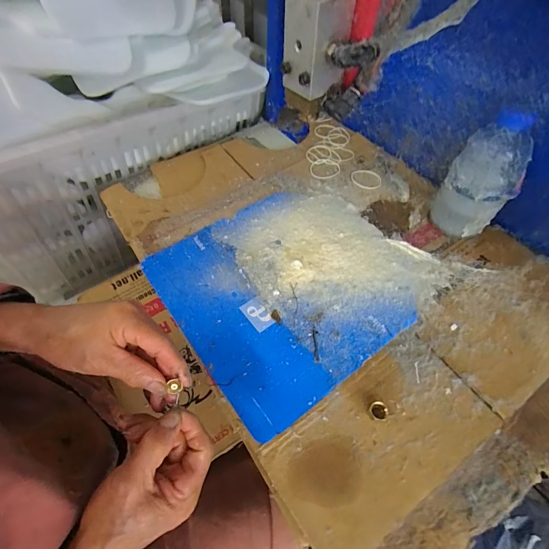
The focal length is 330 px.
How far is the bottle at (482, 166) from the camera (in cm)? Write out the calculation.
Edges: (530, 113), (446, 234)
Real size ~ 20.5 cm
Size in pixels = sqrt((530 - 446)**2 + (234 - 113)**2) = 147 px
Depth = focal length * real size / size in pixels = 330 * 20.5 / 147 = 46.0 cm
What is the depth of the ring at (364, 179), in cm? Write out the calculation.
Edges: (350, 177), (381, 181)
Real size ~ 5.6 cm
Size in pixels = sqrt((381 - 350)**2 + (181 - 177)**2) = 31 px
Depth = focal length * real size / size in pixels = 330 * 5.6 / 31 = 59.6 cm
